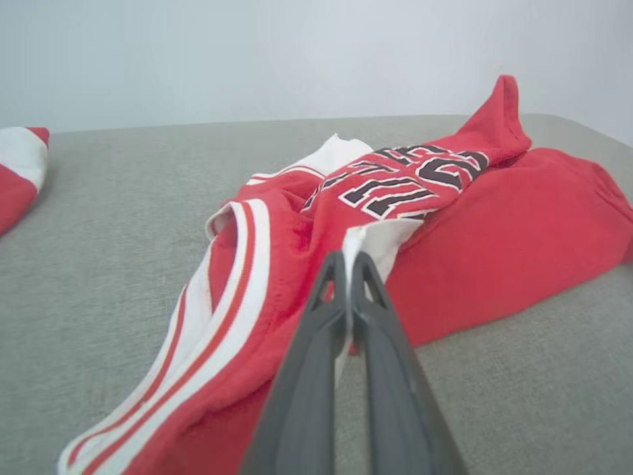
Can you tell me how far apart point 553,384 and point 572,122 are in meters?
0.652

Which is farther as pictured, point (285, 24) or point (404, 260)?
point (285, 24)

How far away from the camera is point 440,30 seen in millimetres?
615

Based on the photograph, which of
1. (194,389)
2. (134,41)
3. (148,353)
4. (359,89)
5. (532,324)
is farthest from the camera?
(359,89)

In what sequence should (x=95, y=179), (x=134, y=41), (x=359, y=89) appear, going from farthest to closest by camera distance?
(x=359, y=89) → (x=134, y=41) → (x=95, y=179)

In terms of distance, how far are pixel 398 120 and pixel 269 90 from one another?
9.91 inches

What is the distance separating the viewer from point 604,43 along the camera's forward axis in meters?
0.743

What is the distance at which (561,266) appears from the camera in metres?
0.222

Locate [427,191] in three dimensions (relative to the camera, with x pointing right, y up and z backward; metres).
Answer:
(0.071, 0.029, -0.200)

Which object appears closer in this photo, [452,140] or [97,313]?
[97,313]

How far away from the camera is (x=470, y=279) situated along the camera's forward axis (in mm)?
206

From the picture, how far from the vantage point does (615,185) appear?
0.880ft

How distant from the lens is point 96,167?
29.3 centimetres

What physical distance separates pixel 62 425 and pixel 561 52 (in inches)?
41.44

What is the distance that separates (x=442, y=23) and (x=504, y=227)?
0.567 metres

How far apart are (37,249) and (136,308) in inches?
3.55

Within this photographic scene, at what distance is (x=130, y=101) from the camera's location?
20.83 inches

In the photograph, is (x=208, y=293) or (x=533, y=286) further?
(x=533, y=286)

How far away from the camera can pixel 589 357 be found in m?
0.182

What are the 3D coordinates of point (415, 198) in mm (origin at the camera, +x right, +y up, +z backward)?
(60, 24, -189)

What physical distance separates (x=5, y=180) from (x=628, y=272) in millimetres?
487

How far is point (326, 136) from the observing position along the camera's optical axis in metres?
0.389

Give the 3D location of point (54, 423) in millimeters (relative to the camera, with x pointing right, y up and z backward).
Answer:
(-116, -82, -138)
